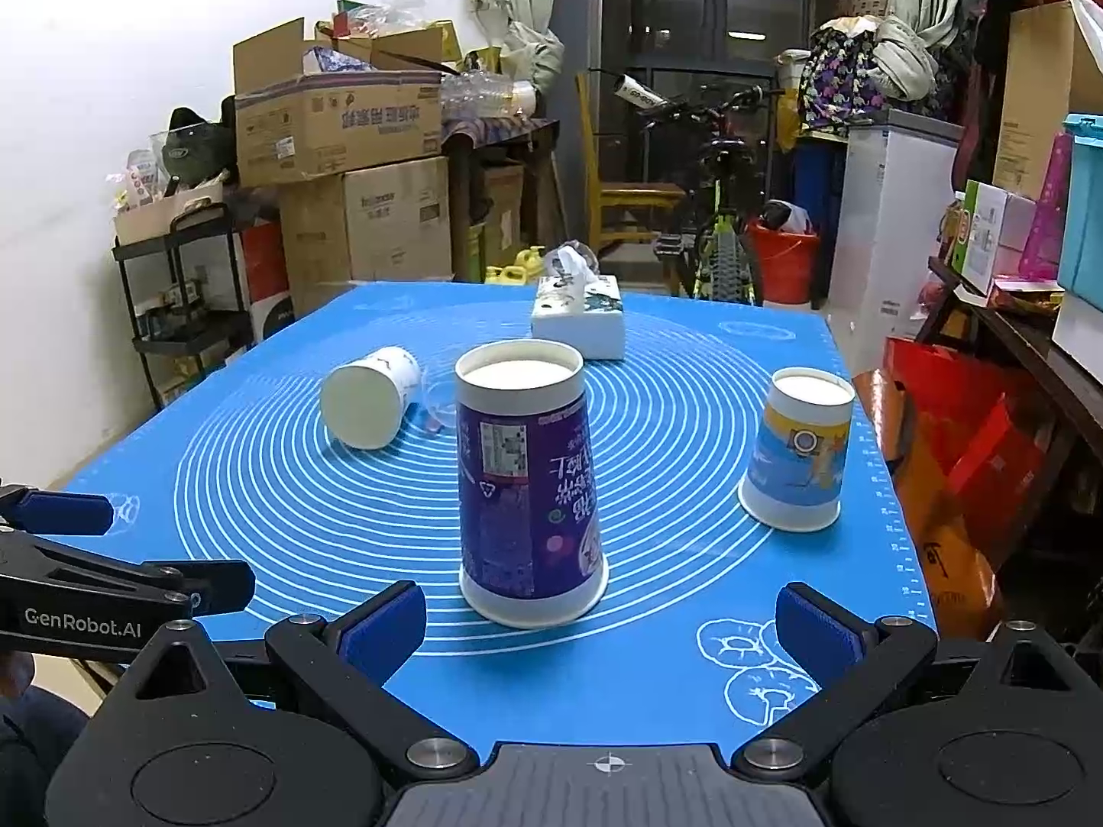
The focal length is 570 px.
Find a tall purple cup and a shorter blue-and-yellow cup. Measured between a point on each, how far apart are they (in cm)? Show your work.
Tall purple cup: at (528, 493), depth: about 24.1 cm
Shorter blue-and-yellow cup: at (799, 451), depth: about 31.9 cm
Offset across the image: about 14.6 cm
Depth offset = 31.9 - 24.1 = 7.8 cm
Distance = sqrt(offset across the image^2 + depth offset^2) = sqrt(14.6^2 + 7.8^2) = 16.6 cm
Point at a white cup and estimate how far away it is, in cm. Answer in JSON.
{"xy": [371, 398], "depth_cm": 39.1}
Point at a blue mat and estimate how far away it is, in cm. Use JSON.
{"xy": [688, 684], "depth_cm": 24.7}
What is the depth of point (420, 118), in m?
1.175
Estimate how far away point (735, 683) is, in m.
0.246
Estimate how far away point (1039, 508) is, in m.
0.601
